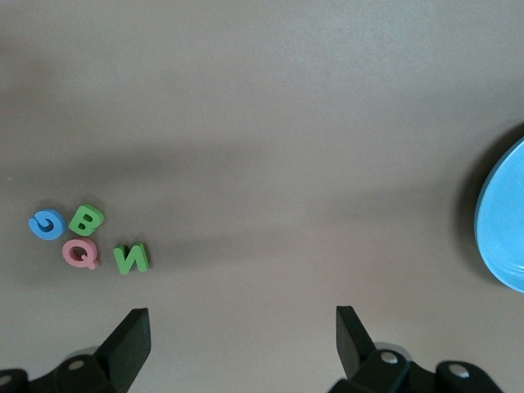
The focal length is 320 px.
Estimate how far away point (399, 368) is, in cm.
9.9
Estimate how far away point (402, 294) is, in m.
0.36
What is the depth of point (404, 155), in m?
0.31
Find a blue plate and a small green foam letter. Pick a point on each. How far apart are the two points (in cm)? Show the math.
Blue plate: pixel (499, 214), depth: about 32.8 cm
Small green foam letter: pixel (137, 255), depth: about 33.0 cm
Gap in the image plane: about 38.2 cm
Depth gap = 33.0 - 32.8 = 0.2 cm
Straight-line distance = sqrt(gap in the image plane^2 + depth gap^2) = sqrt(38.2^2 + 0.2^2) = 38.2 cm
